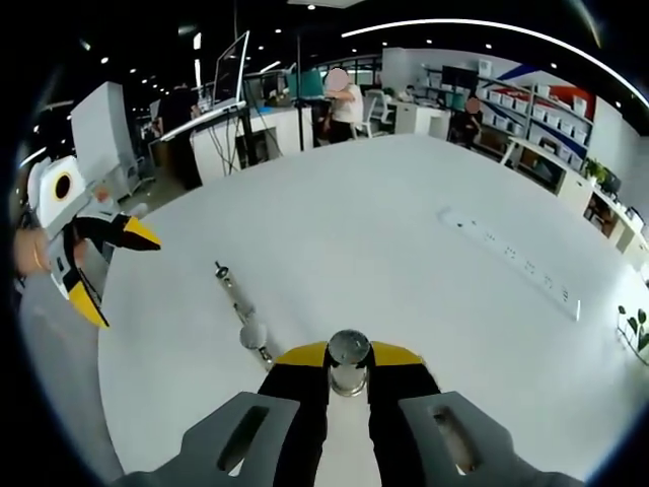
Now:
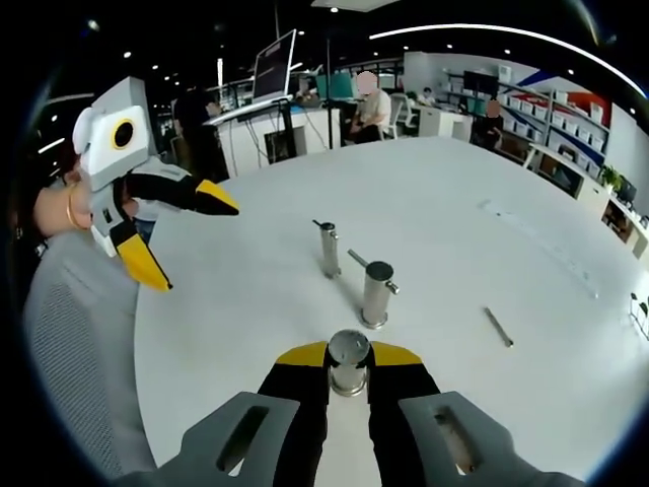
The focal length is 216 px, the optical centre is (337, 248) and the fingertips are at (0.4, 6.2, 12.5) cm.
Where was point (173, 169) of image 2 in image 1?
[108, 210]
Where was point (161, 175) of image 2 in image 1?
[99, 216]
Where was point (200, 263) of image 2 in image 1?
[159, 287]
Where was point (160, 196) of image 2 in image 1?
[100, 236]
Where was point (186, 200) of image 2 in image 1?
[119, 238]
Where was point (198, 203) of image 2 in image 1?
[128, 241]
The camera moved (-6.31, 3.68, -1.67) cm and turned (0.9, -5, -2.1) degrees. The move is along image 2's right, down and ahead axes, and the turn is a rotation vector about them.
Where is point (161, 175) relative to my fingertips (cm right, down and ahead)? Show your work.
In image 1: (99, 216)
Lens distortion: too large to triangulate
Depth ≈ 14.6 cm
Right of the camera ≈ -16.8 cm
Down from the camera ≈ -7.0 cm
Offset = (right, down, depth) - fingertips = (-16.8, -7.0, 14.6) - (0.4, 6.2, 12.5) = (-17.2, -13.2, 2.1) cm
If I closed now, would that point be between the fingertips? no
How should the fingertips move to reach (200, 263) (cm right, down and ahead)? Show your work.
In image 1: (159, 287)
Lens distortion: too large to triangulate
Depth ≈ 25.2 cm
Right of the camera ≈ -18.7 cm
Down from the camera ≈ 2.0 cm
Offset = (right, down, depth) - fingertips = (-18.7, 2.0, 25.2) - (0.4, 6.2, 12.5) = (-19.1, -4.2, 12.7) cm
If I closed now, would that point be between the fingertips? no
